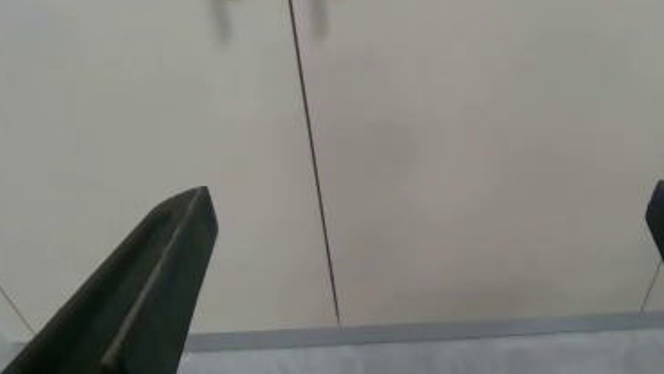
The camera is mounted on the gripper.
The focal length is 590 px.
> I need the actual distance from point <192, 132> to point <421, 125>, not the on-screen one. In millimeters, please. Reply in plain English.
Around 211 millimeters, point to point.
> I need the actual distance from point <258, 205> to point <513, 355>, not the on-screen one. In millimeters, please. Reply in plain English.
Around 432 millimeters, point to point.
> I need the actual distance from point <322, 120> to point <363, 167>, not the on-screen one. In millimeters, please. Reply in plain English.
Around 67 millimeters, point to point.
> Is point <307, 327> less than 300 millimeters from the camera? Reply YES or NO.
NO.
